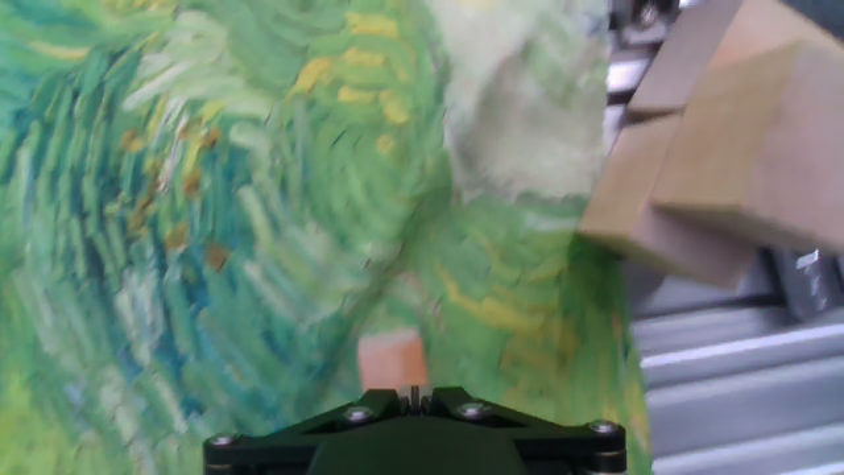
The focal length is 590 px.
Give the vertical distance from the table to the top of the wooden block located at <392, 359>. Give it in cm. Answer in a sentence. The top of the wooden block located at <392, 359> is 3 cm above the table.
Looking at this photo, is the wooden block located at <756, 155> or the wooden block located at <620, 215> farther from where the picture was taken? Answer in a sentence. Between the wooden block located at <756, 155> and the wooden block located at <620, 215>, the object deeper in the scene is the wooden block located at <620, 215>.
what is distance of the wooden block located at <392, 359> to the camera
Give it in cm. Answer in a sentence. The z-distance from the camera to the wooden block located at <392, 359> is 29 cm.
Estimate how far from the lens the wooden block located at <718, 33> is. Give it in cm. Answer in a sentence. The z-distance from the camera to the wooden block located at <718, 33> is 27 cm.
